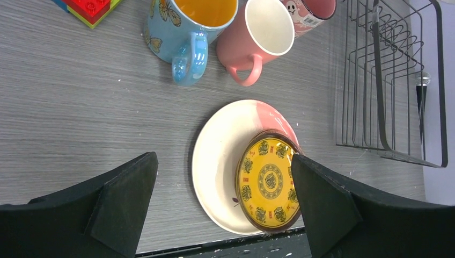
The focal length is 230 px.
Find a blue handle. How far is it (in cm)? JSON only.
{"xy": [193, 59], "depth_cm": 24.3}
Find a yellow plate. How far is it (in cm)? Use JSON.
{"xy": [264, 184], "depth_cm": 36.1}
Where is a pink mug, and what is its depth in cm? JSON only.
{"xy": [270, 29], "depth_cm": 33.0}
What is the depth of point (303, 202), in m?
0.125
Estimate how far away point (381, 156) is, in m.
0.577
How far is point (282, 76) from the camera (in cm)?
43.6
